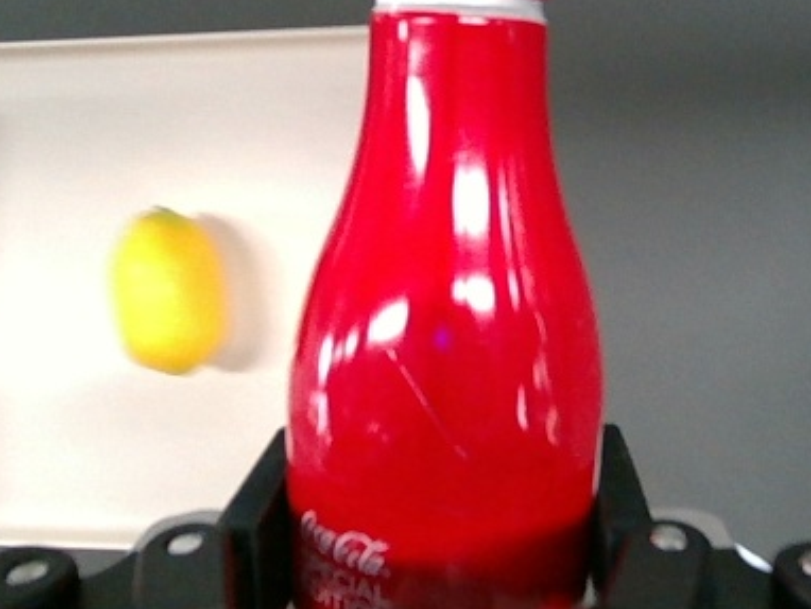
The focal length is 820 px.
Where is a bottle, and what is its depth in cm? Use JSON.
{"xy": [444, 423], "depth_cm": 11.3}
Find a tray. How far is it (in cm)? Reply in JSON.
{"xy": [28, 433], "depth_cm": 43.6}
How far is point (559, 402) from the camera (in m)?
0.119
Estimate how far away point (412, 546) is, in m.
0.115
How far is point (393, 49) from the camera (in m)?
0.119
